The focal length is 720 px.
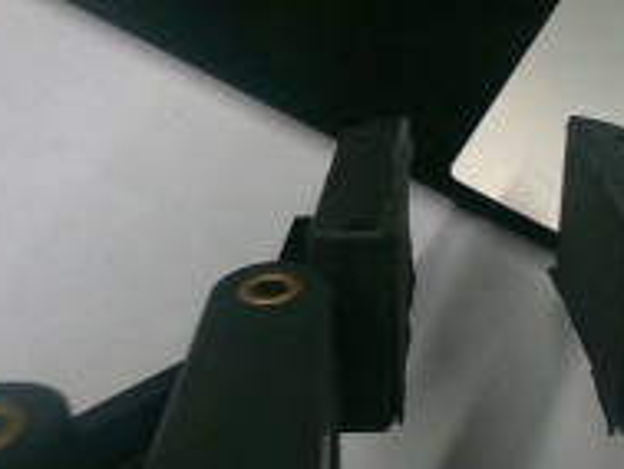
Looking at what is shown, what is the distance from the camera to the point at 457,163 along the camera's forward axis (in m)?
0.121

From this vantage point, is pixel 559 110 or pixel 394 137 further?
pixel 559 110

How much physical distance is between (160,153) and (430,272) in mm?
52

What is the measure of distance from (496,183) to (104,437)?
76 millimetres

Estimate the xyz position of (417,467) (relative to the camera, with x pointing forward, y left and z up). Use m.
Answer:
(0.101, -0.015, -0.033)

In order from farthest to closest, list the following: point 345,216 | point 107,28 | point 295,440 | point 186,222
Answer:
point 107,28, point 186,222, point 345,216, point 295,440

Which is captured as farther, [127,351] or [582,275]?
[127,351]

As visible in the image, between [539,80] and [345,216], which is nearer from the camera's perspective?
[345,216]

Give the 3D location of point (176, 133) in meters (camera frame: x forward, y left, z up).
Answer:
(0.132, 0.023, 0.018)

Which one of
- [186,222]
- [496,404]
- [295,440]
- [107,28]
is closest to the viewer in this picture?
[295,440]

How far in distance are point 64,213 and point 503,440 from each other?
0.261 ft

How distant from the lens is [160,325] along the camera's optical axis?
0.116m

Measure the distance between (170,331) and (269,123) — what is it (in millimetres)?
40

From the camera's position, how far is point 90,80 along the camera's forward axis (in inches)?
5.47

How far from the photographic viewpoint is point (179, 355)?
113mm

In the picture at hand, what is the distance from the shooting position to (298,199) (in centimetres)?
12.2

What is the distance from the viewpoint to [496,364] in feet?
0.346

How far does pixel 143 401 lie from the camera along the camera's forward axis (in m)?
0.070

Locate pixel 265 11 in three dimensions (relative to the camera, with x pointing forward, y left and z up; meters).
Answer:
(0.141, 0.008, 0.043)

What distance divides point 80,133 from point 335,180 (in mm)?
65

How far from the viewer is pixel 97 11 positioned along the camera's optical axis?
0.145m

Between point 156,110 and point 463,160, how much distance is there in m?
0.056

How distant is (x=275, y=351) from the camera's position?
0.066 meters
